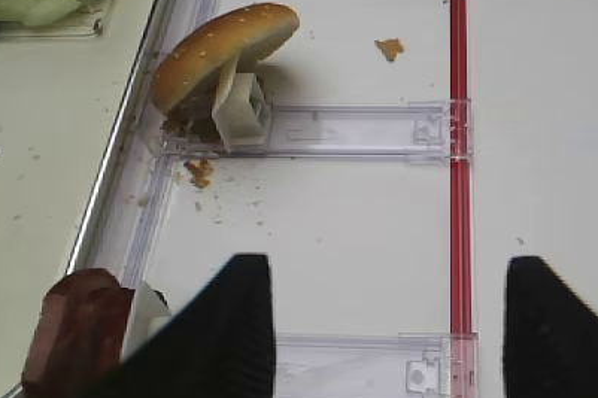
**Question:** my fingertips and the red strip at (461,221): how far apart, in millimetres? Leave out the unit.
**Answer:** 260

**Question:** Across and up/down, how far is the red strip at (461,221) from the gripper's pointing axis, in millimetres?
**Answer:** 38 to the right, 117 down

